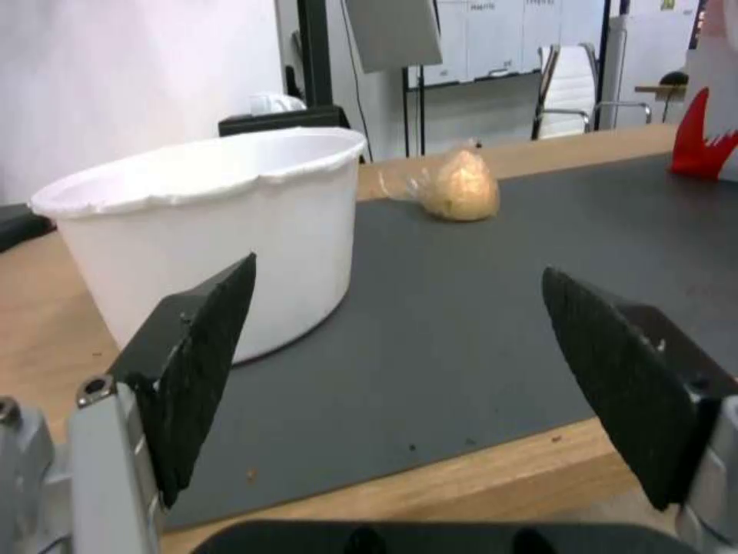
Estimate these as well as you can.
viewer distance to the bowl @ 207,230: 20.5 cm
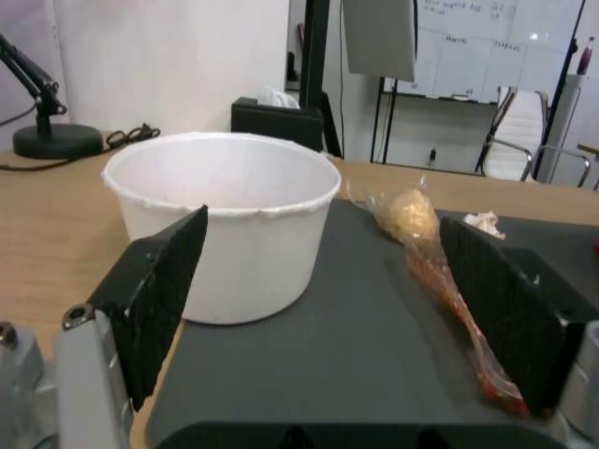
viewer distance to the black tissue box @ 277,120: 65.8 cm
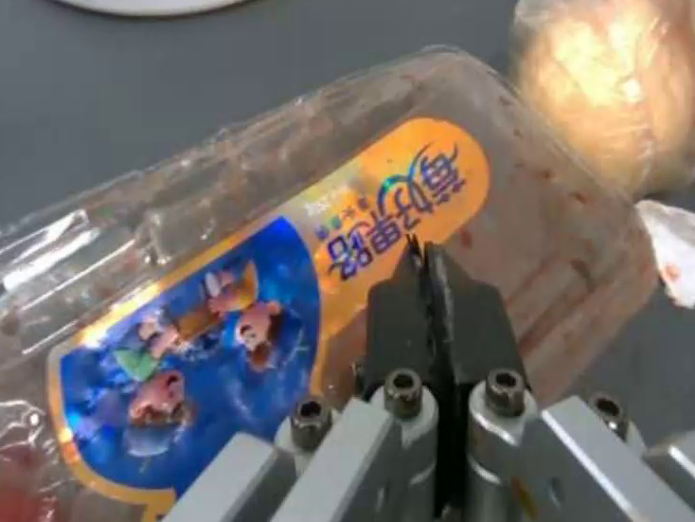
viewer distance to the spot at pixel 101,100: 21.9 cm
